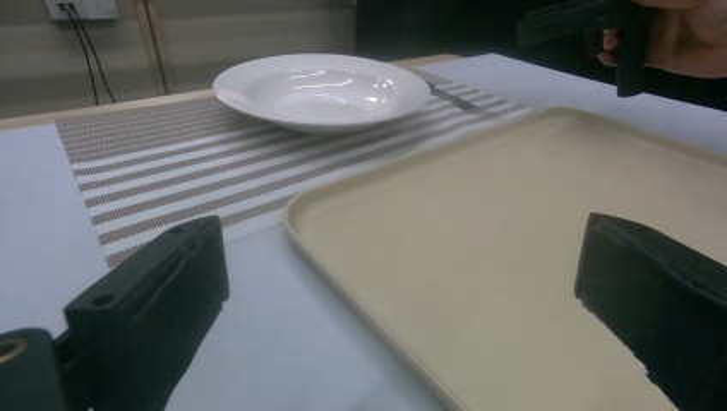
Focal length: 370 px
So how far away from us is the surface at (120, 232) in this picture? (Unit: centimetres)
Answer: 22.6
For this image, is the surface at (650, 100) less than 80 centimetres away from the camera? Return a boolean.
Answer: True
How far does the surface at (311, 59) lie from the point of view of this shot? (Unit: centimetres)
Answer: 45.1
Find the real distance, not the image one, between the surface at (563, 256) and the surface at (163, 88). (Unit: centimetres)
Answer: 150.1
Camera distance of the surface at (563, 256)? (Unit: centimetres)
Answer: 23.0
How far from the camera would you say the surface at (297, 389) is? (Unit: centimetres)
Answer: 15.5
